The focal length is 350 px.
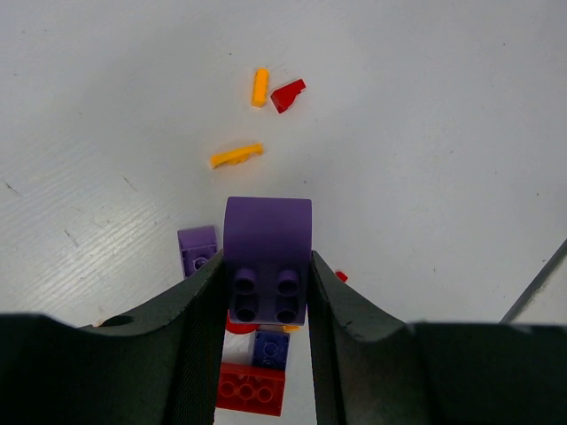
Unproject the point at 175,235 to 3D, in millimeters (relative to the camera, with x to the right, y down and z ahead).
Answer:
(-95, 18, 308)

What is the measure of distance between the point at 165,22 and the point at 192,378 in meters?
0.325

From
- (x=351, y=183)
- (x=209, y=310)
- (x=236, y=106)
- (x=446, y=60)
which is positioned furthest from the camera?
(x=446, y=60)

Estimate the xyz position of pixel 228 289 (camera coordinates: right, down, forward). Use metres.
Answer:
(-0.020, 0.028, 0.130)

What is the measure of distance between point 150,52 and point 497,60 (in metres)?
0.401

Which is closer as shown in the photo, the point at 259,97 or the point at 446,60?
the point at 259,97

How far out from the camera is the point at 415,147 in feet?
1.254

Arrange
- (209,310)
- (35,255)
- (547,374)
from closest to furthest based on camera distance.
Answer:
(547,374) < (209,310) < (35,255)

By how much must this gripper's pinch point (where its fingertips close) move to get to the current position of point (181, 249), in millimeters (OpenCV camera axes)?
(-78, 11, 138)

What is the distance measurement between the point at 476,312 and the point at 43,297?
438 millimetres

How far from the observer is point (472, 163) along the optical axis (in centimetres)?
40.4

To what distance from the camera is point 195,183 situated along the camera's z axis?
31.4 centimetres

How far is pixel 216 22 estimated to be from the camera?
324 mm

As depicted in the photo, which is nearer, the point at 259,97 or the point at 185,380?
the point at 185,380

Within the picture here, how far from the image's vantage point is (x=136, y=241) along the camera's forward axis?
0.979 feet

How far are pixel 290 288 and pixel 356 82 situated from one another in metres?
0.300

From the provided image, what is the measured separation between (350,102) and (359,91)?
0.054 ft

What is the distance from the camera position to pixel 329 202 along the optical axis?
0.351 meters

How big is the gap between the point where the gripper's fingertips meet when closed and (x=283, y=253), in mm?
28

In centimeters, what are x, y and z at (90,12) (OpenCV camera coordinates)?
(-16.4, -17.3, 29.4)

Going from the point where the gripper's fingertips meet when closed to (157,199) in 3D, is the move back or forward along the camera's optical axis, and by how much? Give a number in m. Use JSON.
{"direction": "forward", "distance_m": 0.155}

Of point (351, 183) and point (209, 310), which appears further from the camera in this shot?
point (351, 183)

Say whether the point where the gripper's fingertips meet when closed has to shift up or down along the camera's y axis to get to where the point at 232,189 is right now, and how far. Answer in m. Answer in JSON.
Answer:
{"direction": "up", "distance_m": 0.041}

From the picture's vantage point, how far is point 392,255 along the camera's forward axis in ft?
1.212

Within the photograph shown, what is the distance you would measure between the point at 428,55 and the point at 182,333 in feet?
1.392

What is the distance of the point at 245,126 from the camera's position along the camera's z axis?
0.329 metres

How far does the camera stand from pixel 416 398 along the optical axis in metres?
0.040
